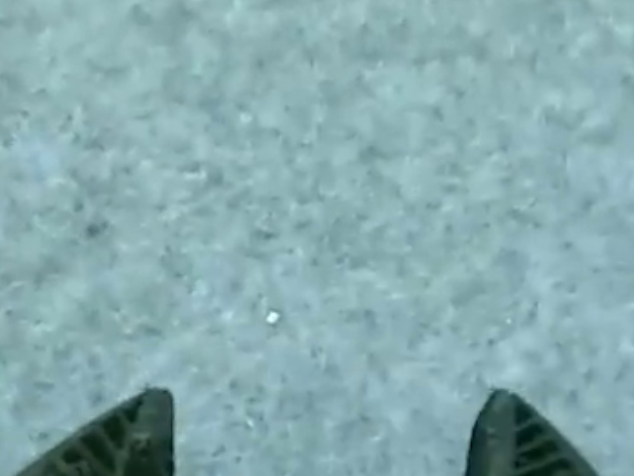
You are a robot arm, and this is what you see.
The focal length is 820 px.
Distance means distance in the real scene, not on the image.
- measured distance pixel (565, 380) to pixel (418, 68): 6.1 cm
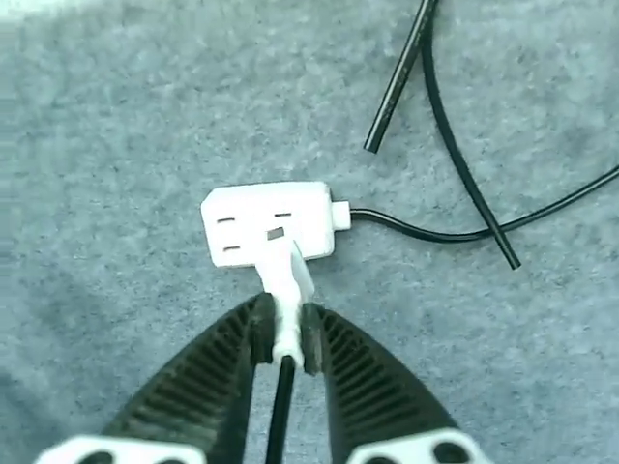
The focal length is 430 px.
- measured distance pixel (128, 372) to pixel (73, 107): 12.9 cm
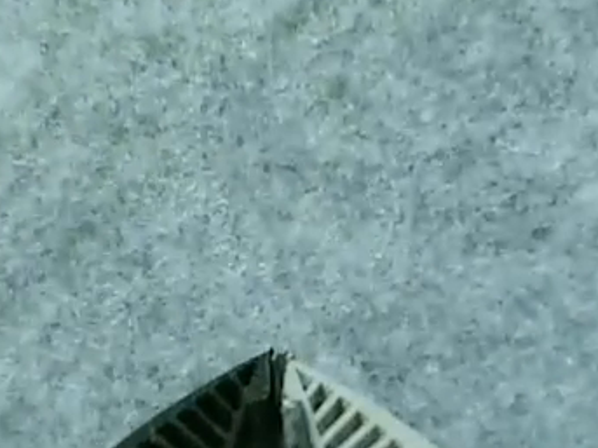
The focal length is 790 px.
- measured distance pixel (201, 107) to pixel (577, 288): 7.2 cm
